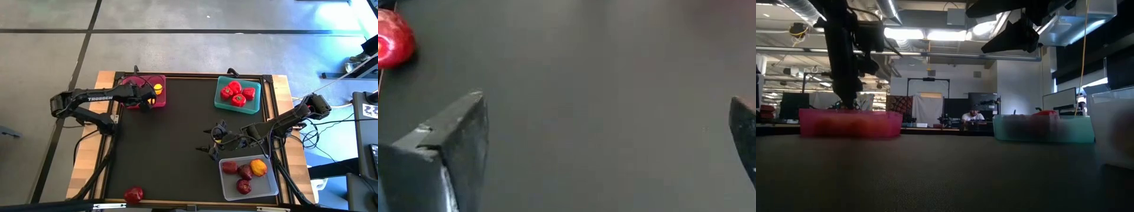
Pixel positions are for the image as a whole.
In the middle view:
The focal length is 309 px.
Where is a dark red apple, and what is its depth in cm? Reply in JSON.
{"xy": [379, 41], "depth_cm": 37.1}
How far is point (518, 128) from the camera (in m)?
0.31
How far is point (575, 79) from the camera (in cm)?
33.7
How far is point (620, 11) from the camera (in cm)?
39.1
